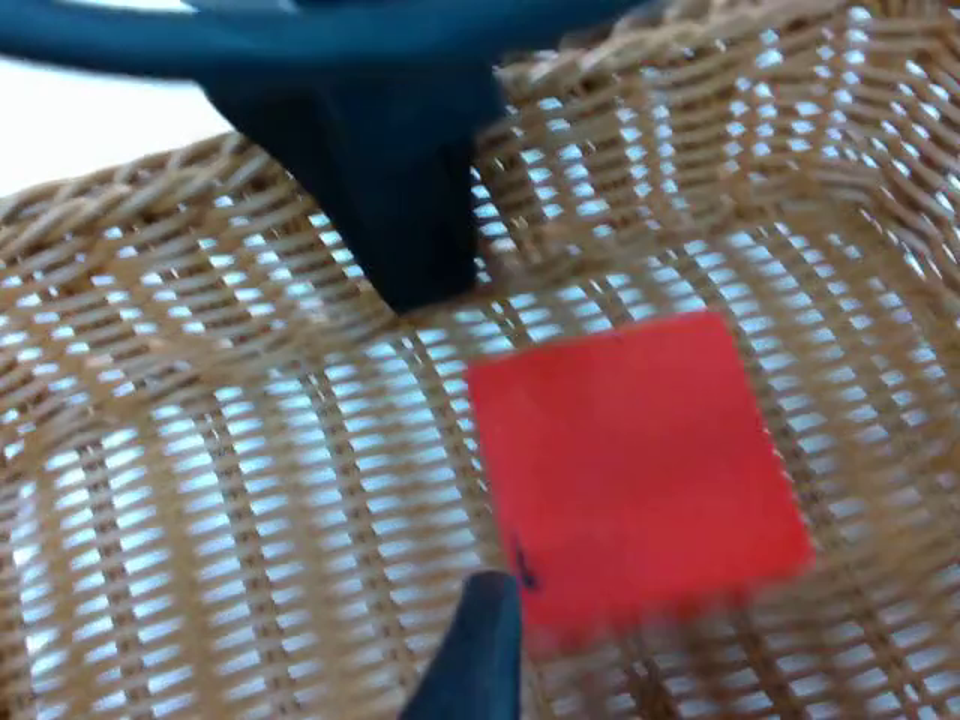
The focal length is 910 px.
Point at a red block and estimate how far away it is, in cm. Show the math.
Pixel: (641, 488)
Opposite edges: (601, 334), (674, 613)
Size in the image = √((674 - 601)² + (613 - 334)²) = 288 px
Physical size ≈ 5.4 cm
Distance from the camera = focal length × physical size / size in the image = 910 × 5.4 / 288 = 17.1 cm
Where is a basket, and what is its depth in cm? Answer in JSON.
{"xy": [245, 510], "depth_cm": 22.0}
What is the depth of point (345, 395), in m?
0.230
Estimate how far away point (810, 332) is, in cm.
22.9
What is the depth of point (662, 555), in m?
0.164
